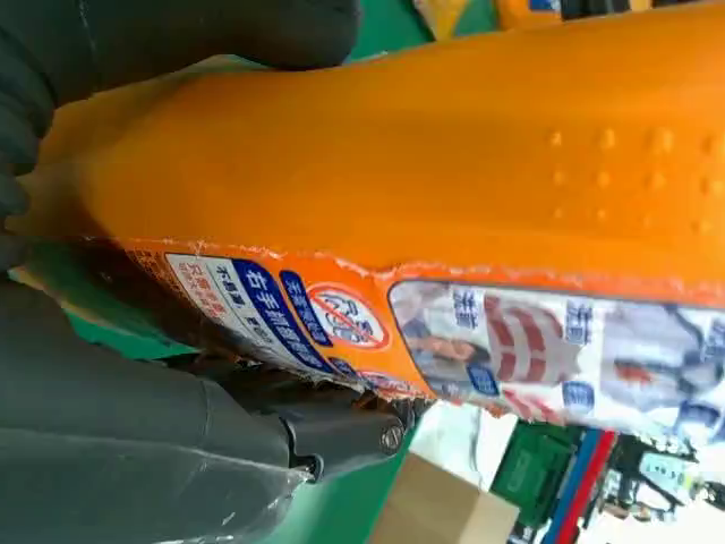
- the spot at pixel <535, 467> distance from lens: 2.03 metres
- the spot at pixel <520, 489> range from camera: 1.98 metres
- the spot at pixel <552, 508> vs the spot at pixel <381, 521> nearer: the spot at pixel <381, 521>
